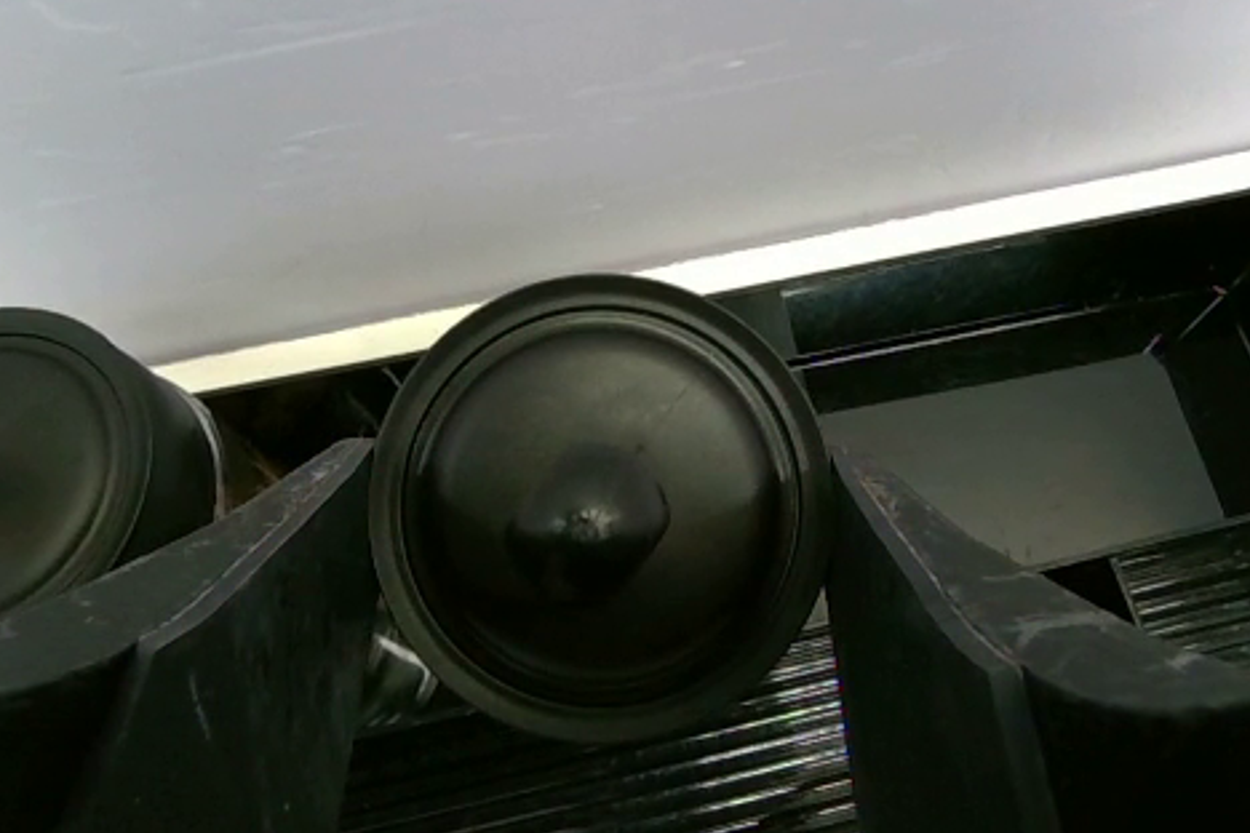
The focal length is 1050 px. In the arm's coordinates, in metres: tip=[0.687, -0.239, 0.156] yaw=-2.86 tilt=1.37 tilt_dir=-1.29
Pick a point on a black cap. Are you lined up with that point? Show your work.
Black cap: pixel (564, 570)
Where the gripper would land if it went straight down: (604, 472)
Gap right in the image ≈ -0.002 m
Gap up in the image ≈ -0.022 m
Image right, in the arm's axes = (cos(yaw), sin(yaw)) = (cos(-2.86), sin(-2.86)) = (-0.961, -0.278)
Image up, in the arm's axes = (-sin(yaw), cos(yaw)) = (0.278, -0.961)
Move = gap right * image right + gap up * image up = -0.002 * (-0.961, -0.278) + (-0.022) * (0.278, -0.961) = (-0.004, 0.022) m
Target = tip + move = (0.687, -0.239) + (-0.004, 0.022) = (0.683, -0.217) m
Length of the move = sqrt((-0.004)^2 + 0.022^2) = 0.022 m
Lined up (within 0.02 m)? 0.022 >= 0.02, so no
